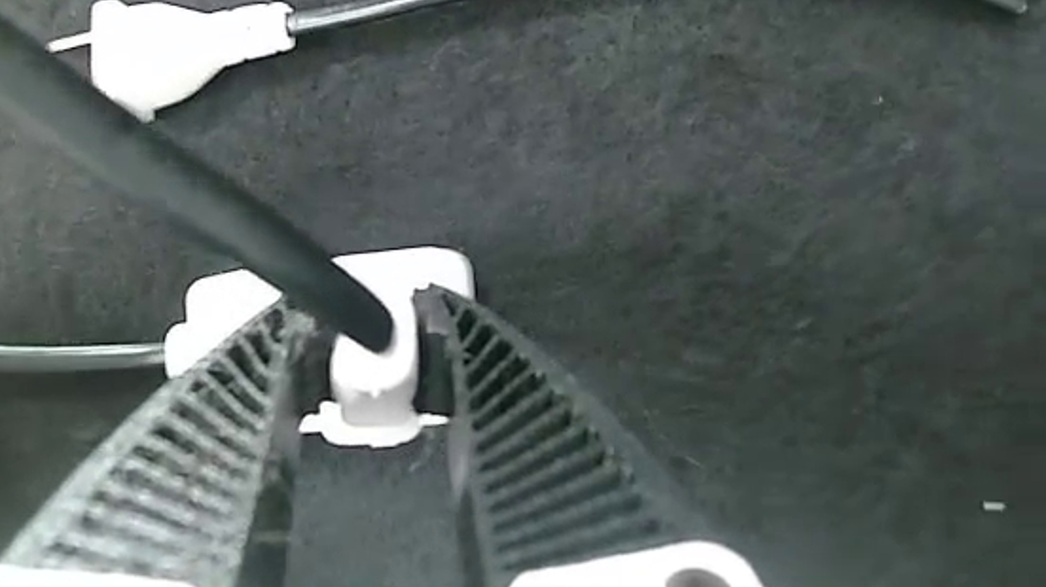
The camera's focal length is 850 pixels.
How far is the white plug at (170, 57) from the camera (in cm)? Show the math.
True span ≈ 1.9 cm
Edge pixels: (169, 105), (172, 7)
Span in pixels = √((172 − 169)² + (105 − 7)²) = 98 px
Depth = focal length × true span ÷ span in pixels = 850 × 1.9 ÷ 98 = 16.5 cm
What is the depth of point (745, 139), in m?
0.14
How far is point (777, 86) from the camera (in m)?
0.14
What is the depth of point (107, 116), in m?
0.07
